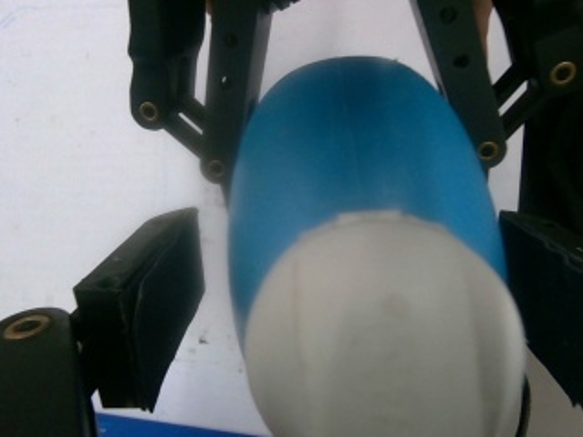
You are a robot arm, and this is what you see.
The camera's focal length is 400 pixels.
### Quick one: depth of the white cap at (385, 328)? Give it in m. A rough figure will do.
0.05 m.

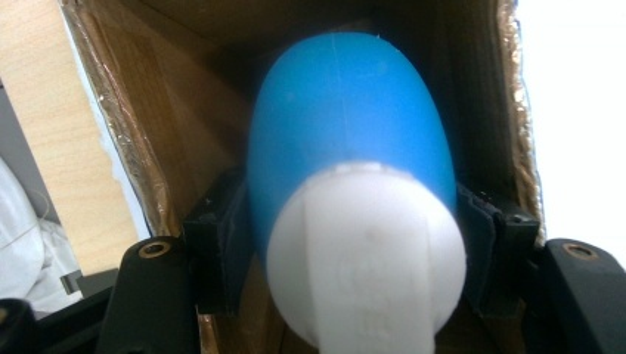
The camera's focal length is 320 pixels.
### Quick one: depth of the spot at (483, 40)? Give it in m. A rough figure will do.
0.08 m.

